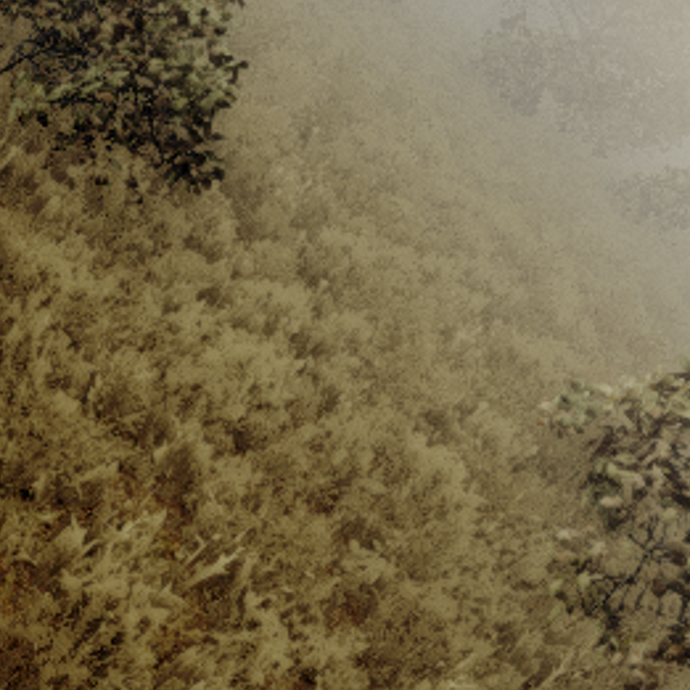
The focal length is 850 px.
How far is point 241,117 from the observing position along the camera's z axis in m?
7.95

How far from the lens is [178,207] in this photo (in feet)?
23.0

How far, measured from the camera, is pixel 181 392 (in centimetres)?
516

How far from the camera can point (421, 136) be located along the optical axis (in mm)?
13535

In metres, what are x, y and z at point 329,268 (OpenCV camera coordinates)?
(-0.15, -0.77, 7.90)

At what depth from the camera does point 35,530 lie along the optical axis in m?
4.25

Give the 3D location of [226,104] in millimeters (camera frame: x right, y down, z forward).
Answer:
(-863, -1754, 5871)

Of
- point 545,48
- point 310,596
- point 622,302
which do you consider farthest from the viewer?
point 545,48

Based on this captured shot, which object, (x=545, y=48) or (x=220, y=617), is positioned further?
(x=545, y=48)

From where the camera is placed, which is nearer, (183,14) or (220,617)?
(220,617)

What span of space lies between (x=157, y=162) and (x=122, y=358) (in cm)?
191

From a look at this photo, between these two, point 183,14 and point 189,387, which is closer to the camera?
point 189,387

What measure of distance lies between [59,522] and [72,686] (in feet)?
3.58

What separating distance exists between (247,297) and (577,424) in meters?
3.18

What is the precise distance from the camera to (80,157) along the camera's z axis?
6073 mm

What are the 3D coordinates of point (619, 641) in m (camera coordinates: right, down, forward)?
(1.84, 1.89, 6.33)

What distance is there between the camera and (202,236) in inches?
268

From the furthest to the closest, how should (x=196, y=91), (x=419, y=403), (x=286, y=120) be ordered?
(x=286, y=120), (x=419, y=403), (x=196, y=91)

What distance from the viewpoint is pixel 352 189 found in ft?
30.7

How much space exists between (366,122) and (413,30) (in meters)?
13.5

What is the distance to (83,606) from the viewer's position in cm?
397

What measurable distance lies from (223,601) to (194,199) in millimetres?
3464

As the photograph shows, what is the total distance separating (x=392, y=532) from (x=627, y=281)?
12.3 m
